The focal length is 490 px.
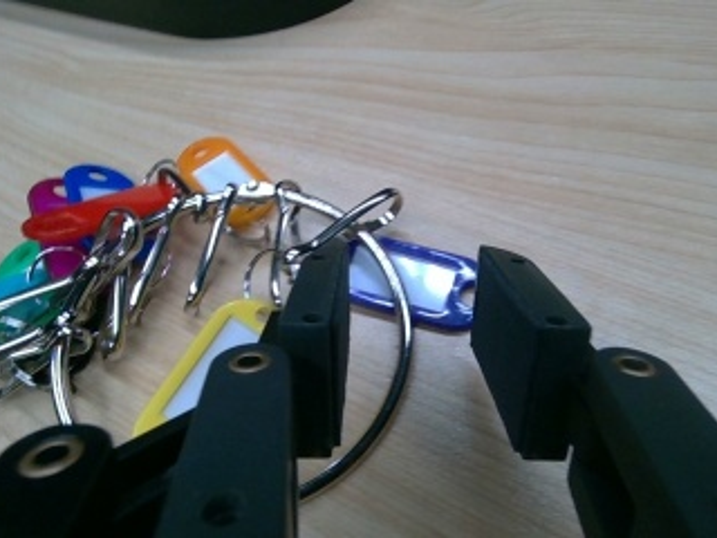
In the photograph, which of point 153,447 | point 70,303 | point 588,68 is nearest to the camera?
point 153,447

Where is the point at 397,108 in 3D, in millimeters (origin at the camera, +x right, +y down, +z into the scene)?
(14, -58, 176)

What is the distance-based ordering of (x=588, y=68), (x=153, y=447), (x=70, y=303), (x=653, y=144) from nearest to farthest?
(x=153, y=447) → (x=70, y=303) → (x=653, y=144) → (x=588, y=68)

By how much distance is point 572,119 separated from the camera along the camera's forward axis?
0.16 m

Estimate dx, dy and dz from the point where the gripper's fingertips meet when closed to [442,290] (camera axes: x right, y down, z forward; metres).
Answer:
(0.010, -0.003, 0.015)

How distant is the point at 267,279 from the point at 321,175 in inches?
1.65

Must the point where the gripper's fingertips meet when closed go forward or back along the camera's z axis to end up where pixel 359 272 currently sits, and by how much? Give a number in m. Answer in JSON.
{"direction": "forward", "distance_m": 0.021}

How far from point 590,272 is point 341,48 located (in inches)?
5.36

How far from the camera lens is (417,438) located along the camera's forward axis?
112mm

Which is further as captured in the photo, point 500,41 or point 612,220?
point 500,41

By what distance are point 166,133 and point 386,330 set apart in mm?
121

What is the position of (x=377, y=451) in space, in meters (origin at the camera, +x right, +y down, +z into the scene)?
(0.005, 0.042, 0.112)

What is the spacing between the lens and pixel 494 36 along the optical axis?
0.19 meters

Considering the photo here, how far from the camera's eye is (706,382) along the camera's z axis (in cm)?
11.0

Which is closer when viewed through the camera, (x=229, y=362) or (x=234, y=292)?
(x=229, y=362)

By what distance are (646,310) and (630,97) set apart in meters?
0.08

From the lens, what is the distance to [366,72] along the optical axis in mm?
190

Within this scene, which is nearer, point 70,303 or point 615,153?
point 70,303

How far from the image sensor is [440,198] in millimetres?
151

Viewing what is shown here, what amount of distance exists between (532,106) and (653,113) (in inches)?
1.52

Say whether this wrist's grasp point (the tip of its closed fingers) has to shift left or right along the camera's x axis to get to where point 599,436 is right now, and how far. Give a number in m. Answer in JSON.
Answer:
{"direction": "right", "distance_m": 0.021}

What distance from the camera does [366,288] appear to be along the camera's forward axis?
0.428ft

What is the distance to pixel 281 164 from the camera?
0.17m

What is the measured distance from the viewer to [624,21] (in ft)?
0.61

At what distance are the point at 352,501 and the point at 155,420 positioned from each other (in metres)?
0.05

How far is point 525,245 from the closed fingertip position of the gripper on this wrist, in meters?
0.05

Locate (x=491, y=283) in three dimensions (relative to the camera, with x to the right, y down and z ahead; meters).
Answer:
(0.025, 0.003, 0.092)
